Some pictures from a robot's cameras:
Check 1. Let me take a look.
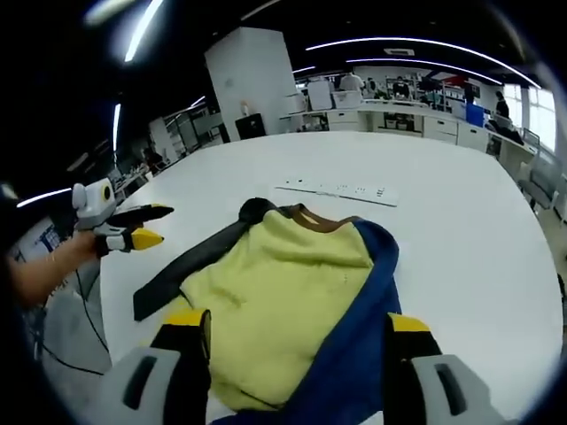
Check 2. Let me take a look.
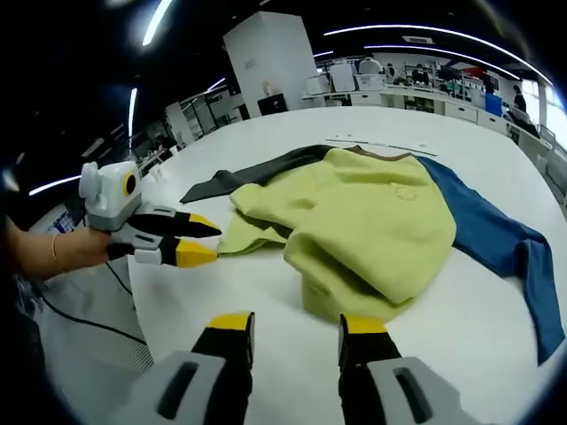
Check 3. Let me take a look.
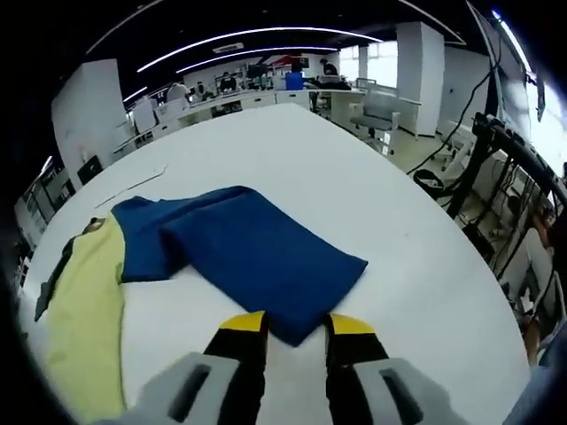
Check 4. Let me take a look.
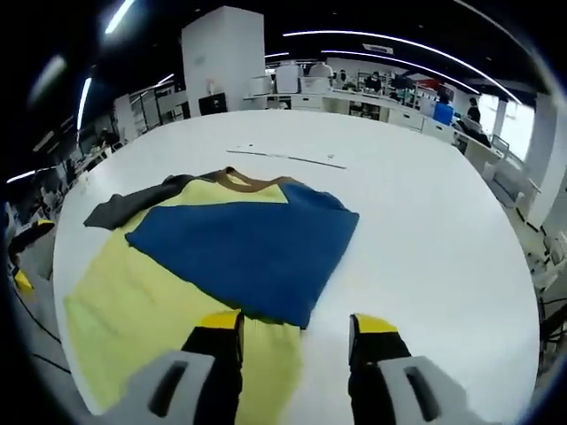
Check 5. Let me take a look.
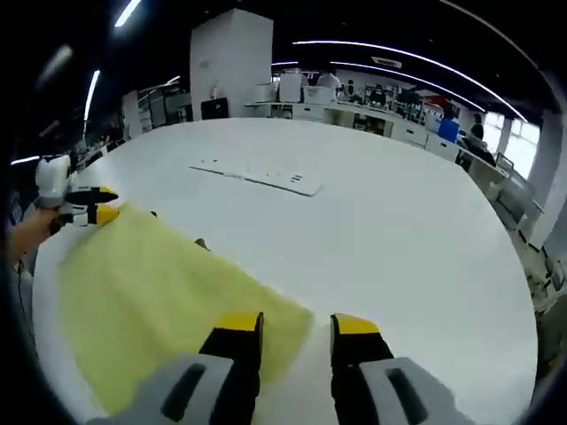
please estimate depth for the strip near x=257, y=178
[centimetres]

About 30.1cm

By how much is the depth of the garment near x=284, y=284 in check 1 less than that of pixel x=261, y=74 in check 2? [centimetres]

179.4cm

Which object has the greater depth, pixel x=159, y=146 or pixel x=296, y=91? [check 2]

Pixel x=159, y=146

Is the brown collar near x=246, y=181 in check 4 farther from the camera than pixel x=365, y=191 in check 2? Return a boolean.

True

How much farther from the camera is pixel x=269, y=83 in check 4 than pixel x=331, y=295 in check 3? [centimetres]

187.6cm

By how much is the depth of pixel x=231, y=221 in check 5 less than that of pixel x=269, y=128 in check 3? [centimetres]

25.5cm

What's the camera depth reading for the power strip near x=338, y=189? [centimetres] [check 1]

About 39.1cm

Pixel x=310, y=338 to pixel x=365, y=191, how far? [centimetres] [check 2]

About 20.4cm

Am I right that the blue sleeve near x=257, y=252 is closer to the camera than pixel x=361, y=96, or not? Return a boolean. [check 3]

True

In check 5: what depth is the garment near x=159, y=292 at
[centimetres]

About 12.9cm

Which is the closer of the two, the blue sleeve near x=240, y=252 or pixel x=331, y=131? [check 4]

The blue sleeve near x=240, y=252

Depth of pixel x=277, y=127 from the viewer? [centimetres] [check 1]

About 249.2cm

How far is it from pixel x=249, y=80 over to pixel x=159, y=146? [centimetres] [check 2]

About 373.4cm

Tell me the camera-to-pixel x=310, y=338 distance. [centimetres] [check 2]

About 13.2cm

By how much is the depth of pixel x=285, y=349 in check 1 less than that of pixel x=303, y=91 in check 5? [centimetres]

162.2cm

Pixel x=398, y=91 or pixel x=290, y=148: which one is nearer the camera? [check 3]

Pixel x=290, y=148

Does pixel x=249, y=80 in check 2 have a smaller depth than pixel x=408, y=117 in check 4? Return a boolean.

False

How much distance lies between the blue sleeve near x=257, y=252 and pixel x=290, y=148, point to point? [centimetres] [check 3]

About 25.5cm

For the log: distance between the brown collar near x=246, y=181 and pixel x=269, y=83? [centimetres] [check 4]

About 259.5cm

